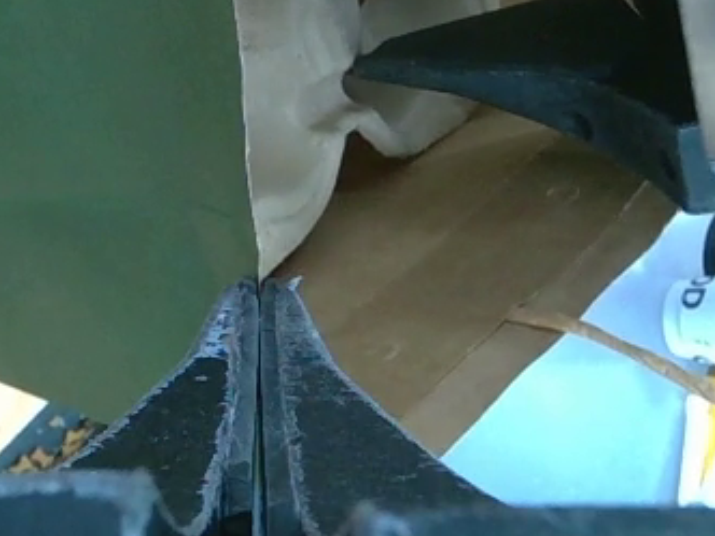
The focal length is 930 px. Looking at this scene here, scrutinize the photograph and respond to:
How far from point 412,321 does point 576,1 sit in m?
0.104

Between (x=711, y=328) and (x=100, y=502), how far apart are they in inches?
29.41

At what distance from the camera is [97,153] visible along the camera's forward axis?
18.4 cm

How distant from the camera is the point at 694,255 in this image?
0.796 metres

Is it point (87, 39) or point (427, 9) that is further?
point (427, 9)

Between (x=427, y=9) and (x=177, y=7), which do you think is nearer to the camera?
(x=177, y=7)

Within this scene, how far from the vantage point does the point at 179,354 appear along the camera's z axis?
193mm

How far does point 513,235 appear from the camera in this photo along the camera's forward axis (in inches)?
9.29

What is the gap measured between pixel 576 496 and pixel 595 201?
0.492 meters

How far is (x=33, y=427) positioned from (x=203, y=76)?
292 mm

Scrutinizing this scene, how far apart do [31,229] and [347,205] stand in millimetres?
106

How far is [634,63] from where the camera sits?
21.4 centimetres

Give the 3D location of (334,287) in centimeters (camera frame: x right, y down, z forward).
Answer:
(-0.6, 0.5, 24.4)

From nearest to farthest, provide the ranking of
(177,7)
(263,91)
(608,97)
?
(177,7), (608,97), (263,91)

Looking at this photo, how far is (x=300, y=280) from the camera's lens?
25.4 cm

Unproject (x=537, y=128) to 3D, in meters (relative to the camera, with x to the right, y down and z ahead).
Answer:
(0.054, -0.043, 0.289)

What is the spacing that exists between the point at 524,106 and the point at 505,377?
0.080 m

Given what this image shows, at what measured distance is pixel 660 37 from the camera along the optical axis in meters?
0.221

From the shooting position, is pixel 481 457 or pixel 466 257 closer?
pixel 466 257

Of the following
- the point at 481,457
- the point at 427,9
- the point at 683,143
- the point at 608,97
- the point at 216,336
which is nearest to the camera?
the point at 216,336

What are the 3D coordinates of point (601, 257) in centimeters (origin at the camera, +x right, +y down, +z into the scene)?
(5.4, -0.3, 21.3)

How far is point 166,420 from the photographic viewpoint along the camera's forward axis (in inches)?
3.51

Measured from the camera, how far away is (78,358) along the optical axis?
0.735 ft
